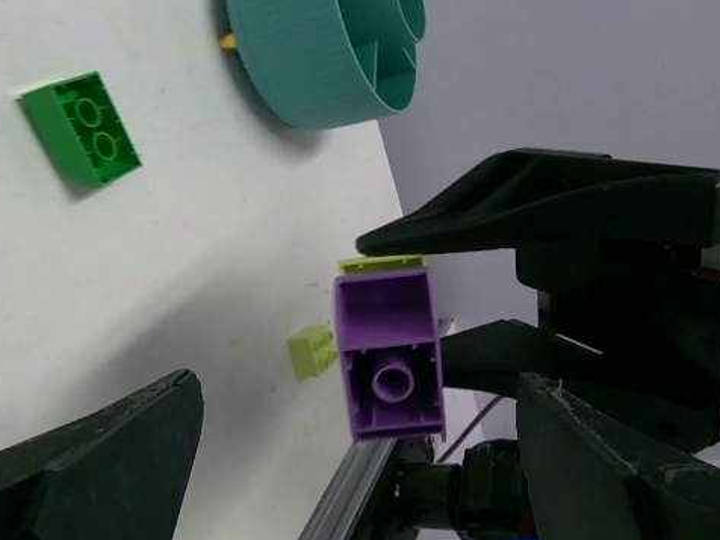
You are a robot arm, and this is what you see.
Determine whether the teal bowl at (325, 20) or the purple brick at (386, 335) is closer to the gripper's fingertip. the purple brick
